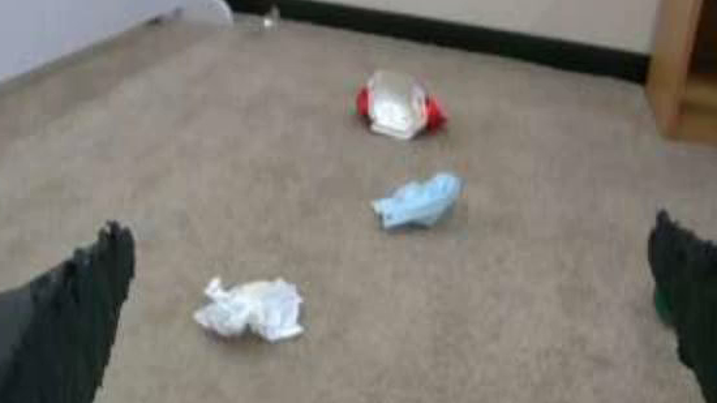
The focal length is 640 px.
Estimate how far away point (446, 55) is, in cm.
150.4
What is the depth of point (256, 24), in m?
1.60
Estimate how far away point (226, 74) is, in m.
1.27
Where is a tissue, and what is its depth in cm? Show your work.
Location: (249, 311)
Opposite edges: (197, 308), (301, 310)
Span in the image = sqrt((301 - 197)^2 + (310 - 308)^2) = 104 px
Real span: about 10.5 cm
Distance = focal length * real span / span in the image = 640 * 10.5 / 104 = 64.6 cm
